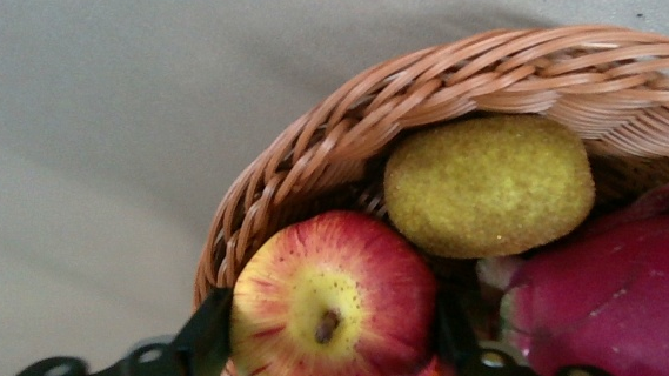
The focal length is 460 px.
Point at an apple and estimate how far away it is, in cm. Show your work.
Location: (334, 301)
Edges: (232, 316), (431, 326)
Span in pixels = sqrt((431 - 232)^2 + (326 - 316)^2) = 199 px
True span ≈ 6.1 cm
Distance from the camera = focal length * true span / span in pixels = 460 * 6.1 / 199 = 14.1 cm
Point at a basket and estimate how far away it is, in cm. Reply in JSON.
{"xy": [648, 99], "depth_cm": 12.7}
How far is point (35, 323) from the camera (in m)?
0.273
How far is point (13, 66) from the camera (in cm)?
22.1
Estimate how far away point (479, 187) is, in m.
0.134
